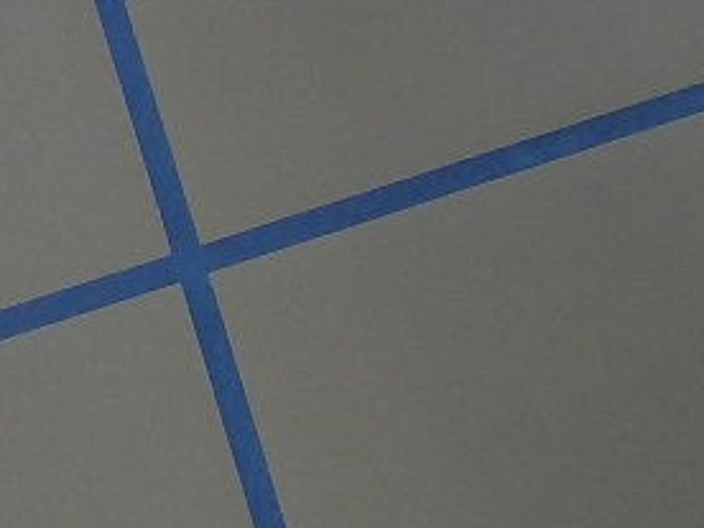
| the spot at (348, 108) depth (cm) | 41 |
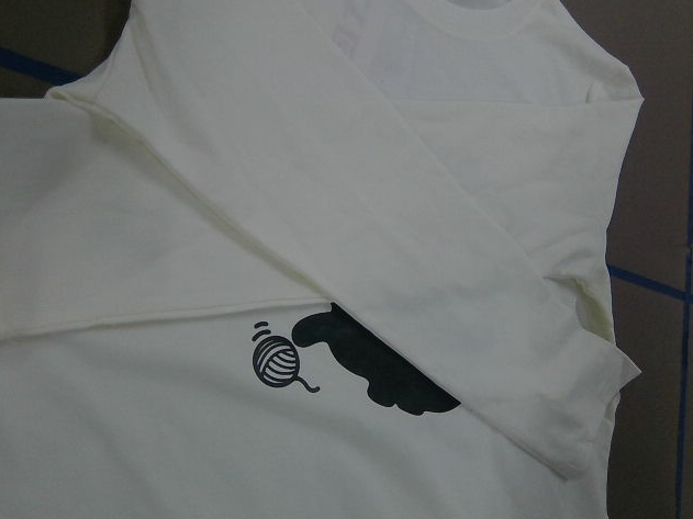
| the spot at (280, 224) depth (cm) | 32 |
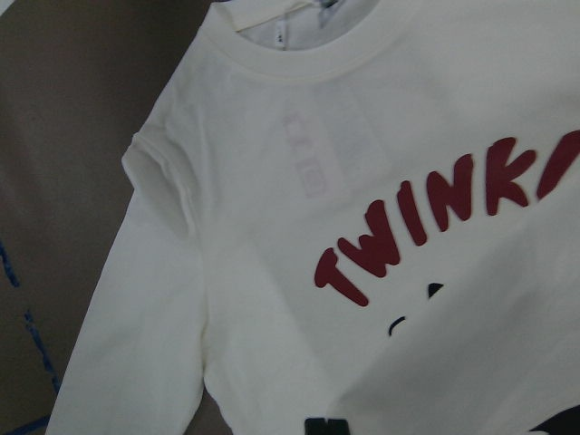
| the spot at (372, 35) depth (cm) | 30 |
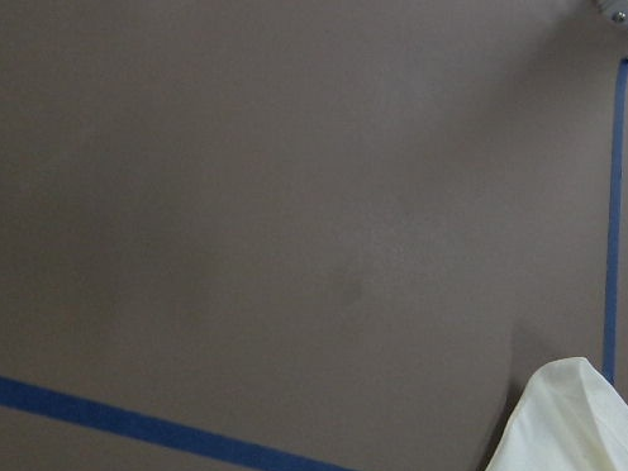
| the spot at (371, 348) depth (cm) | 29 |
